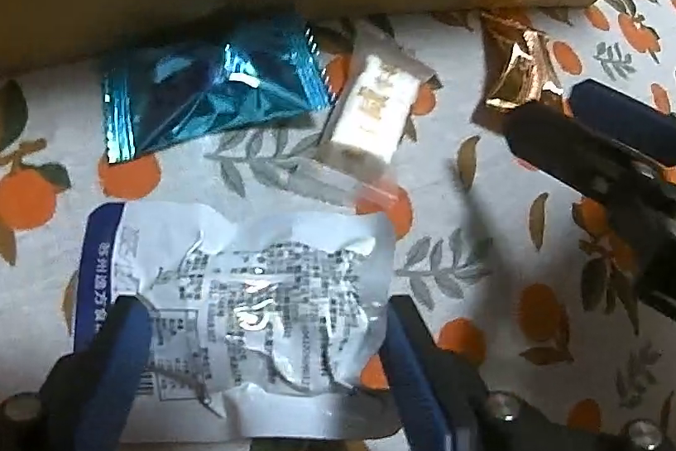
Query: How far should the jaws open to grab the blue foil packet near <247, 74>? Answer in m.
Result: 0.031 m
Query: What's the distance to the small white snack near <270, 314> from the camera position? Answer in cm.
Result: 11.4 cm
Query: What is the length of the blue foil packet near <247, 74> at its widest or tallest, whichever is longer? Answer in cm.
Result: 7.1 cm
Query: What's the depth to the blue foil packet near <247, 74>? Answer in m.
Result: 0.156 m
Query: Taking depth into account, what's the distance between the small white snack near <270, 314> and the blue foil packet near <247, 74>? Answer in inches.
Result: 3.0 in
